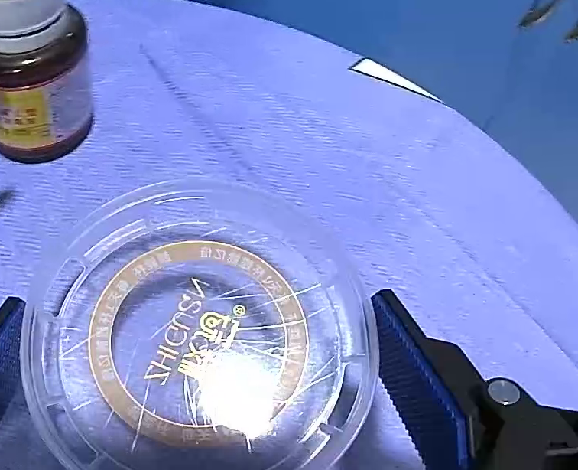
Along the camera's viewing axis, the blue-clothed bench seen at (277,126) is 192 mm out.
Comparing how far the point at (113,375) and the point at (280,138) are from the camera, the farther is the point at (280,138).
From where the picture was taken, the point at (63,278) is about 114 mm away.
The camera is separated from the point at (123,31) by 200 mm.
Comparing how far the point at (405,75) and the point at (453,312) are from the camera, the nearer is the point at (453,312).
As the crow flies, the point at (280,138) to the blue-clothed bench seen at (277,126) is 7 mm.
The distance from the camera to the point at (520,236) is 198 mm.
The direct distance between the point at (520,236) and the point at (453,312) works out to 59 mm.
